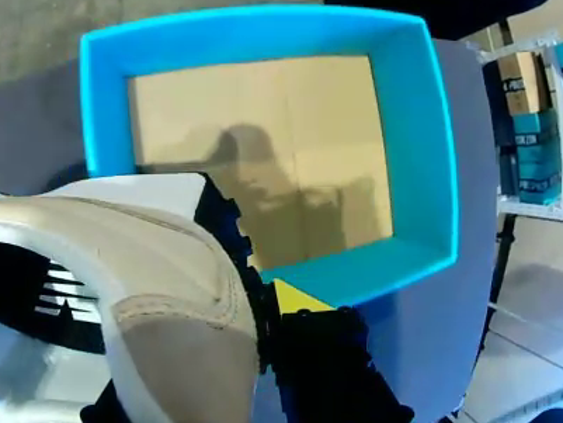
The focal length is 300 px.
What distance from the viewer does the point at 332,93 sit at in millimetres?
391

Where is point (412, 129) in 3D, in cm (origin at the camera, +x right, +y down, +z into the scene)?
(17.6, -10.2, 35.6)

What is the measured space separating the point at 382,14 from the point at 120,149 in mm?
323

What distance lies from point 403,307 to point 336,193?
10.28 inches

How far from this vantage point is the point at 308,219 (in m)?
0.41

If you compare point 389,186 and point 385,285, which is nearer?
point 385,285

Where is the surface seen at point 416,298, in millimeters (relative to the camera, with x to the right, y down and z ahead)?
(252, 167, 495)

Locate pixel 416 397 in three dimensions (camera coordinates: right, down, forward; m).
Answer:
(0.335, 0.457, 0.562)

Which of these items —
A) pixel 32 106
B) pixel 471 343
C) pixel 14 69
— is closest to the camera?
pixel 32 106

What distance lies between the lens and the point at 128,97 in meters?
0.32

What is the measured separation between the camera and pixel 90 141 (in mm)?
205

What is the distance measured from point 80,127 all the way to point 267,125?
10.05 inches

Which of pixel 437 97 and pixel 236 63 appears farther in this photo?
pixel 236 63

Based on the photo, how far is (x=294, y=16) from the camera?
0.24 m

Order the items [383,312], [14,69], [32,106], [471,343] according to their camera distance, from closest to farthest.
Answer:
1. [32,106]
2. [383,312]
3. [471,343]
4. [14,69]

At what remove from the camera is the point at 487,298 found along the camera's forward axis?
57.3 cm

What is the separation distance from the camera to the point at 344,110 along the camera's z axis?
400mm

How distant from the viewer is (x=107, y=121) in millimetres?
240

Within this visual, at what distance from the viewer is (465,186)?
0.49 metres

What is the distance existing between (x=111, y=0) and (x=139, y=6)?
0.15 meters

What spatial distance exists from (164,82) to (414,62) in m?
0.32

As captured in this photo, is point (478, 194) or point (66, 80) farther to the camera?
point (478, 194)

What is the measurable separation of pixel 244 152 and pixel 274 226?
0.348ft
